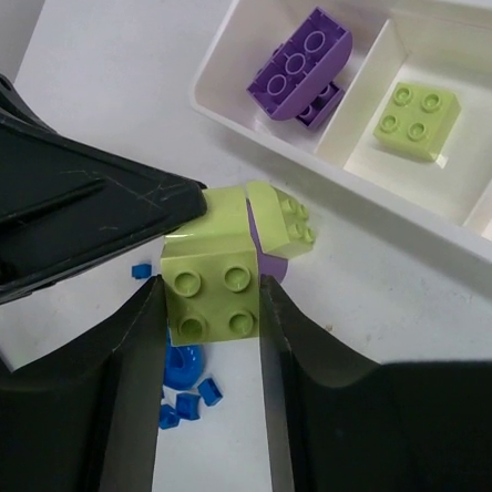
Question: If the image is cropped to the columns between its left edge and the purple brick at pixel 300,58's center, is the sorted yellow-green brick at pixel 417,120's center inside the crop?
Answer: no

Question: If you reflected this image in a mirror held along its bottom edge, would the reflection show the sorted yellow-green brick at pixel 417,120 to the right or left of the studded yellow-green brick at pixel 212,298?
Answer: right

Question: If this photo were mirrored horizontally, which would appear on the right, the purple brick at pixel 300,58 or the studded yellow-green brick at pixel 212,298?
Answer: the studded yellow-green brick

Question: If paint floods the photo upward from the bottom, does the studded yellow-green brick at pixel 212,298 stay clear of it longer than the purple brick at pixel 300,58?
Answer: no

